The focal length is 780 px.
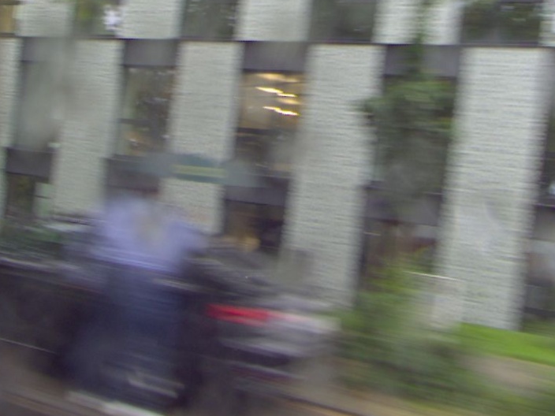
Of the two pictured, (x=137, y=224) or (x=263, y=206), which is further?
(x=263, y=206)

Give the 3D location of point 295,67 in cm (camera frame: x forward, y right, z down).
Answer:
(2096, 45, -361)

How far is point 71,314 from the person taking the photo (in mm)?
5719

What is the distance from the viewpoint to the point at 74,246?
257 inches

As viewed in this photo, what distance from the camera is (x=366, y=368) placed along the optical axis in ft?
25.8

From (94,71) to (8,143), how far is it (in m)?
3.99

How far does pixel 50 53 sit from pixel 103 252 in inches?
802

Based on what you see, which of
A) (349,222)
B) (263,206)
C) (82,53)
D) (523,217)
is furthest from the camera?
(82,53)

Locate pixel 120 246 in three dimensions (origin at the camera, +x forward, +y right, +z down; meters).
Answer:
(5.58, -1.14, 0.27)

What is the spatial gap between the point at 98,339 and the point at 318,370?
70.6 inches

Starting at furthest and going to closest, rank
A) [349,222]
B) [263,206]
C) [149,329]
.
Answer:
1. [263,206]
2. [349,222]
3. [149,329]

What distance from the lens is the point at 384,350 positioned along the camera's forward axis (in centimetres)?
767

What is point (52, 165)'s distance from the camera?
24.1 m

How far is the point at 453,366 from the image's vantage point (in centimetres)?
738

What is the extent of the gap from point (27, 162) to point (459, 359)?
19.8 m

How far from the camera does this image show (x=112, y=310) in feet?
18.4

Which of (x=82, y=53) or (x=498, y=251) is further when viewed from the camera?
(x=82, y=53)

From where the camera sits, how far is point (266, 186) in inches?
827

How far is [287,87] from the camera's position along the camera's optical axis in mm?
24185

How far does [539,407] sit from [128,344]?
351 cm

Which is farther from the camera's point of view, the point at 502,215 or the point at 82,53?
the point at 82,53

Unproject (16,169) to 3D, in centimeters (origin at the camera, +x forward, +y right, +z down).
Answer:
(2471, -844, -121)

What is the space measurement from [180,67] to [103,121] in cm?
295
